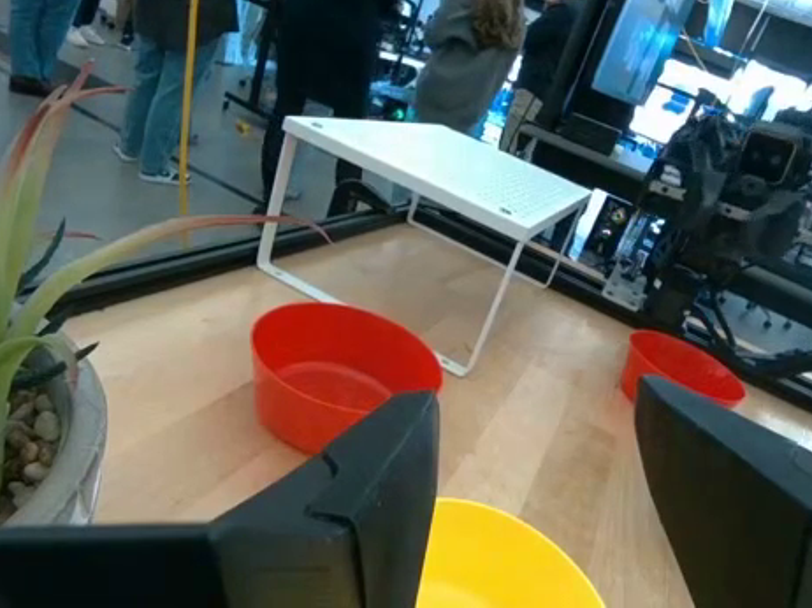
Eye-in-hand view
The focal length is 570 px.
remaining stroke from the fingertips to the yellow bowl at (496, 566):
11 cm
forward distance from the fingertips along the gripper's axis to the white perforated rack at (522, 209):
35 cm
claw alignment to the yellow bowl at (496, 566):
Left: 0 cm / down: 15 cm
